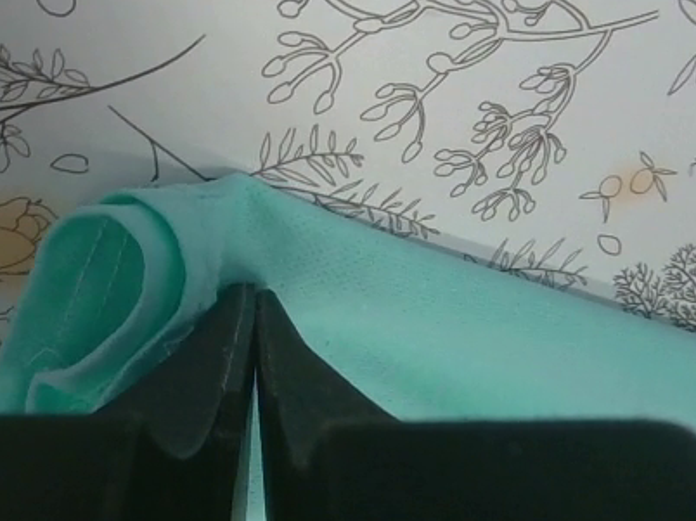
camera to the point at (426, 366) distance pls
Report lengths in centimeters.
17.1 cm, roughly.
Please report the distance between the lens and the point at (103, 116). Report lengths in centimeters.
12.2 cm.
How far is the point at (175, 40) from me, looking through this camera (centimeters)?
Maybe 12.0 cm.
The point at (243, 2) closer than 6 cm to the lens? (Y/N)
N
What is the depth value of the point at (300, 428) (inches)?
Somewhere near 3.0 in.
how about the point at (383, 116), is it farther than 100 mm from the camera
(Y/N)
Y
